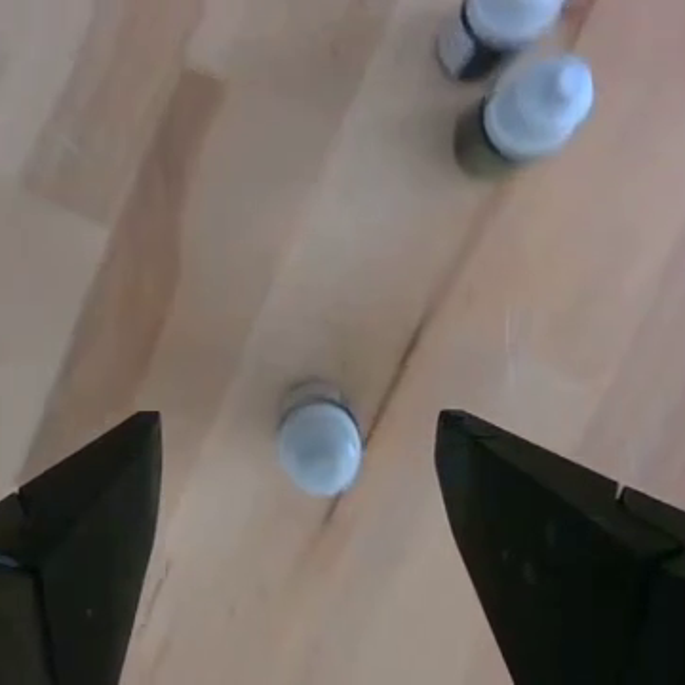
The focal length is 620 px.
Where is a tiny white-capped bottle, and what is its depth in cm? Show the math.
Position in the image: (529, 115)
Edge pixels: (508, 74), (539, 156)
Apparent size = sqrt((539 - 508)**2 + (156 - 74)**2) = 88 px
Real size ~ 1.7 cm
Distance = focal length * real size / apparent size = 620 * 1.7 / 88 = 12.0 cm
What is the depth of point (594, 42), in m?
0.151
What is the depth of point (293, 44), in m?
0.155
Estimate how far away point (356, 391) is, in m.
0.162
